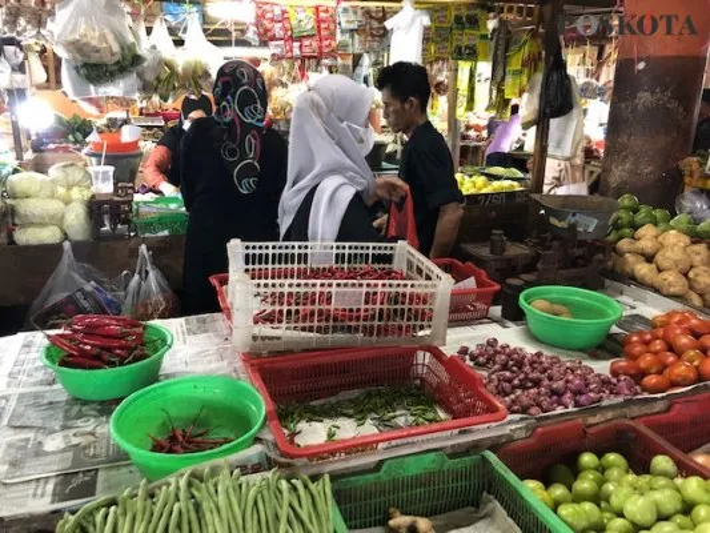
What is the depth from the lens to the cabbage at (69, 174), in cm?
341.0
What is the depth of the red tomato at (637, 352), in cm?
218.4
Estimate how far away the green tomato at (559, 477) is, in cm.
175.9
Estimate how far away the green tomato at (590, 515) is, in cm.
156.7
